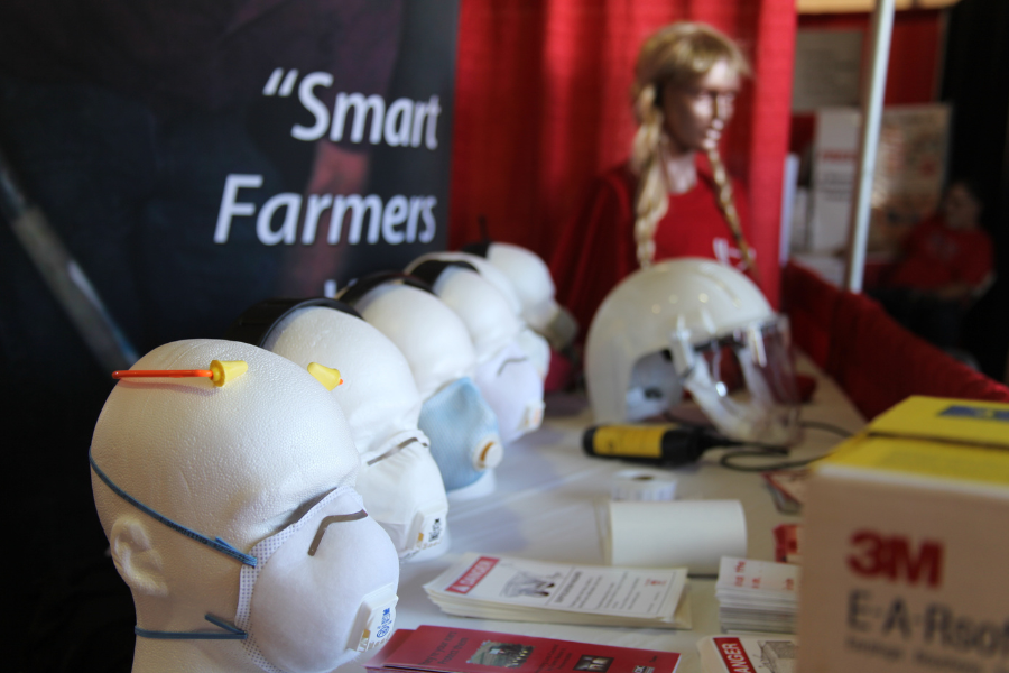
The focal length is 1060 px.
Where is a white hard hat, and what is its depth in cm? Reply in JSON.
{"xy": [691, 350], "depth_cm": 122.0}
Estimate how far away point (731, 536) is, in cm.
93.6
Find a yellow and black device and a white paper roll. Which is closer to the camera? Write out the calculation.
Yellow and black device: pixel (651, 443), depth ≈ 120.2 cm
White paper roll: pixel (674, 534), depth ≈ 93.8 cm
Comparison: 93.8 < 120.2
Answer: white paper roll
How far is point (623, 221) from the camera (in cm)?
159.9
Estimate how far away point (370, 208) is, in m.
1.184
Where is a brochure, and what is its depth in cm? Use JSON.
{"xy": [563, 593], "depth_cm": 88.7}
